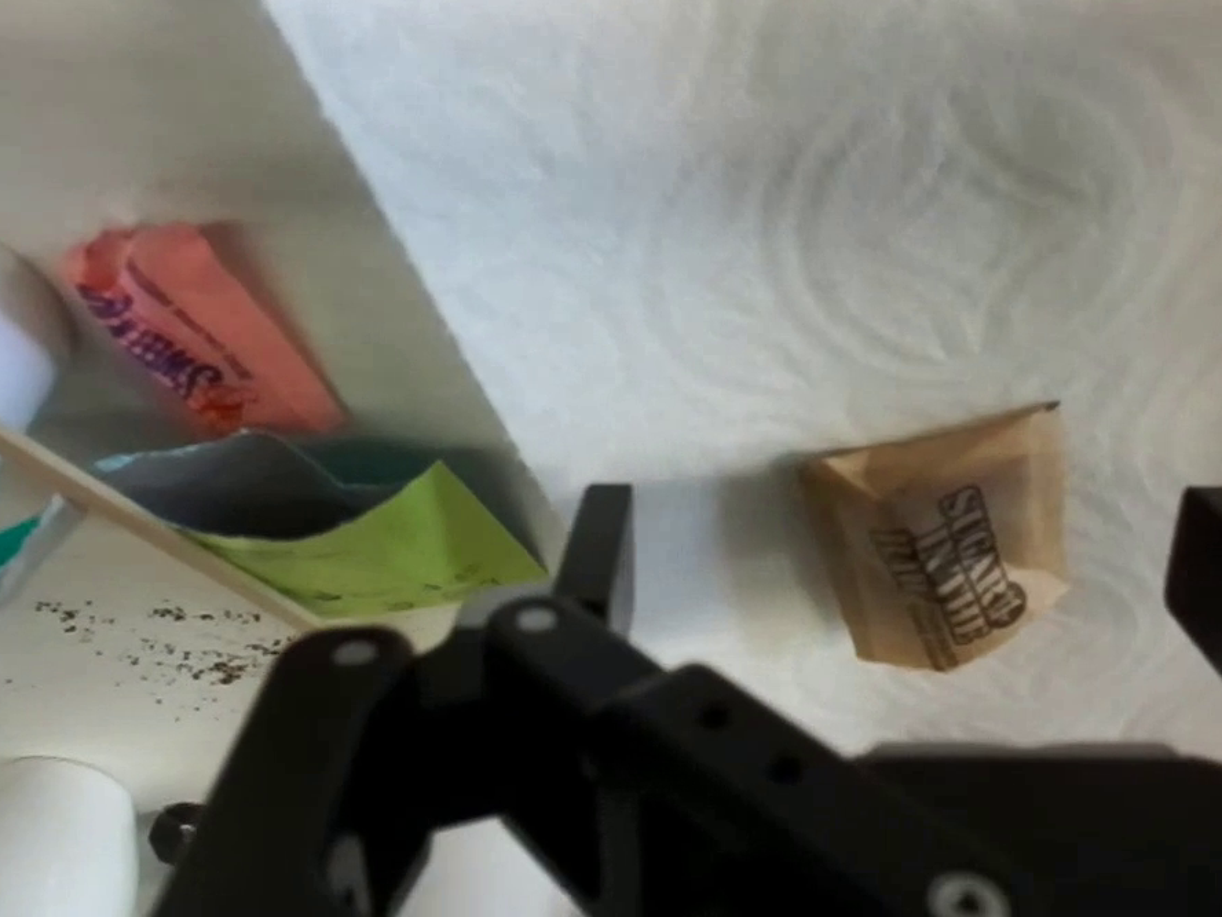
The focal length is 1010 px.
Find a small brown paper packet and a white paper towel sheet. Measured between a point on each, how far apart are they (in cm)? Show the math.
Small brown paper packet: pixel (932, 506), depth: about 17.3 cm
White paper towel sheet: pixel (834, 185), depth: about 14.6 cm
Gap across the image: about 5.3 cm
Depth gap = 17.3 - 14.6 = 2.7 cm
Straight-line distance = sqrt(gap across the image^2 + depth gap^2) = sqrt(5.3^2 + 2.7^2) = 5.9 cm
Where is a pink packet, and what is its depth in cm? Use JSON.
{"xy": [168, 302], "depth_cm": 16.0}
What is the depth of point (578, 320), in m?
0.156
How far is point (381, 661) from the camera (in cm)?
10.5
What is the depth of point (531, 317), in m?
0.154
